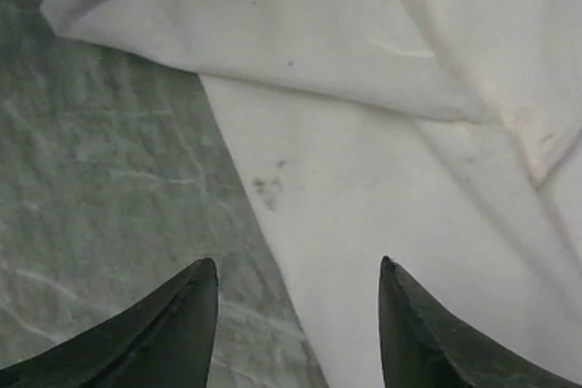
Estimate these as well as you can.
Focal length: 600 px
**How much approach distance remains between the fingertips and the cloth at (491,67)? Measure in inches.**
3.8 in forward.

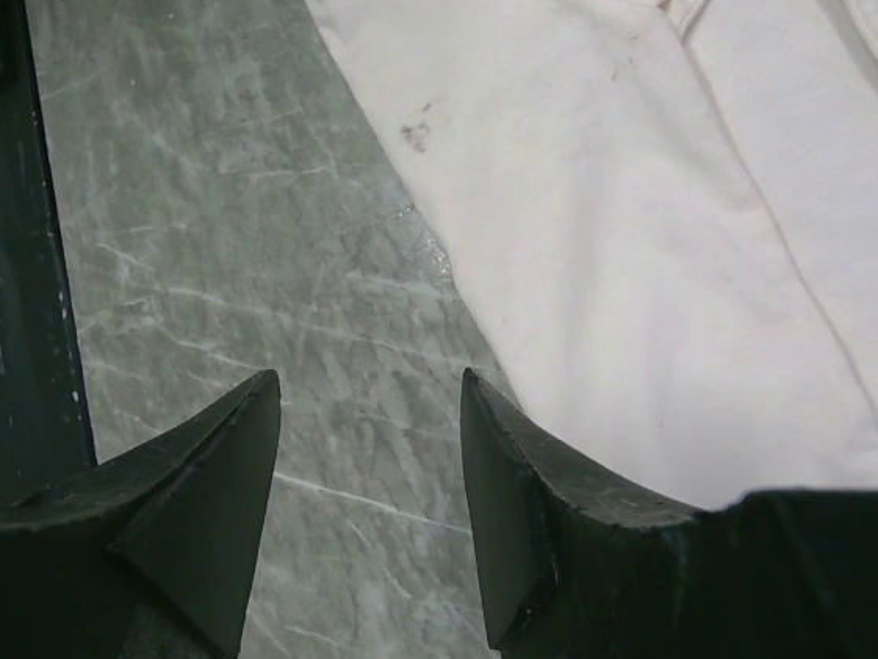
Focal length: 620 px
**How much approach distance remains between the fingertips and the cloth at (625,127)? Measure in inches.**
4.9 in forward.

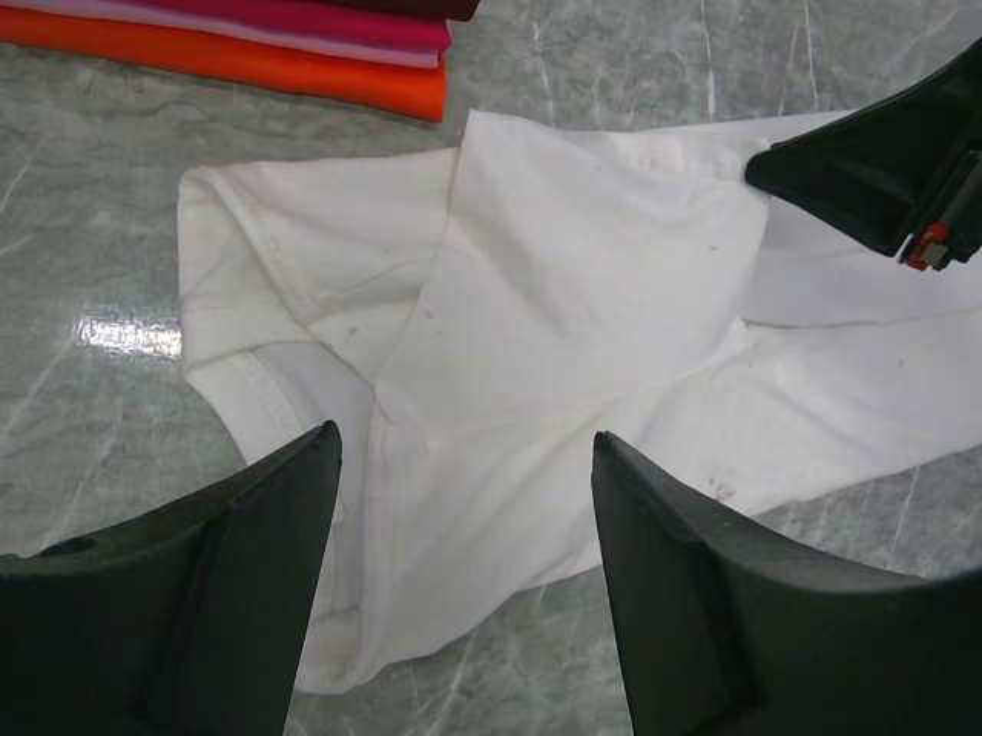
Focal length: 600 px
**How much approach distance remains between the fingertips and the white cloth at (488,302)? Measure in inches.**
5.8 in forward.

